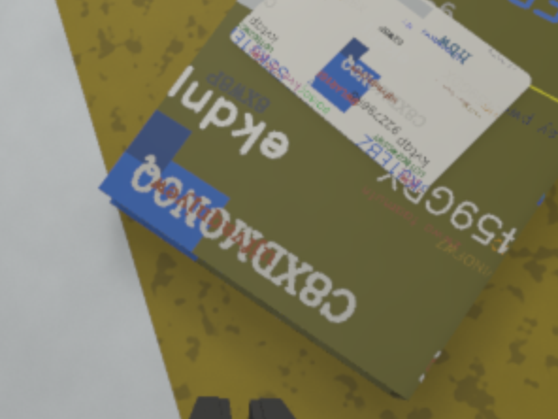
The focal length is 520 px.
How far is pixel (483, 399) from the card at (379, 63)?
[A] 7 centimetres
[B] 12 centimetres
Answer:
B
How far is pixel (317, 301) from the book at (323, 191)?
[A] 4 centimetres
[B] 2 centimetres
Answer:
A
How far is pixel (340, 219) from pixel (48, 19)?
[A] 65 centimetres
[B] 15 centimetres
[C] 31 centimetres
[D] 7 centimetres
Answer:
B
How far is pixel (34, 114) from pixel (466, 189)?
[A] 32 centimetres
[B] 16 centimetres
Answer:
B
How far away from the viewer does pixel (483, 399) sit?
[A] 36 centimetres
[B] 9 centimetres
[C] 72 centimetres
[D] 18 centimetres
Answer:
D
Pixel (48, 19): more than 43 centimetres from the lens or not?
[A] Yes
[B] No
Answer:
B
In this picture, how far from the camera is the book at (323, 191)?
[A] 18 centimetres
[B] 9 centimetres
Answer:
A
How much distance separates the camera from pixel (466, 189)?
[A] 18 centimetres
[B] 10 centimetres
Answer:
A
